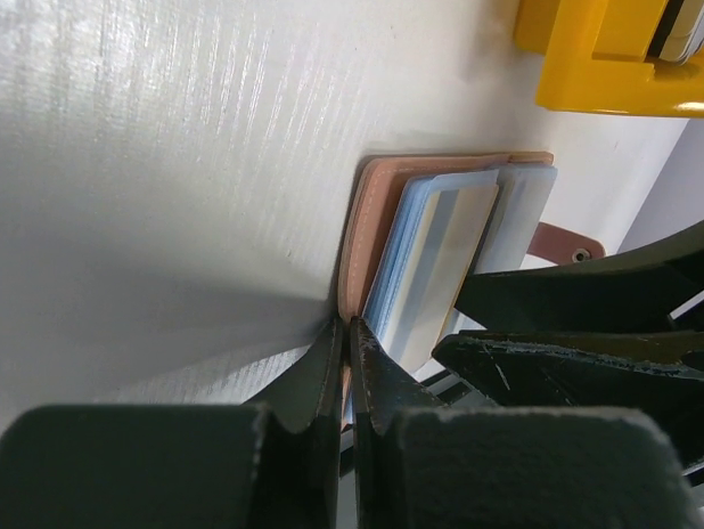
The camera sees pixel (444, 54) at a depth of 12.6 centimeters.
Between pixel (311, 66) and pixel (313, 417), the one that lies farther from the camera is pixel (311, 66).
The depth of pixel (18, 363) is 7.6 centimeters.
Measured from the camera, pixel (592, 88) is 11.7 centimeters away.
The z-distance from the camera to pixel (606, 15) is 10.8 centimeters.
Pixel (210, 162) is at a depth of 8.6 centimeters.
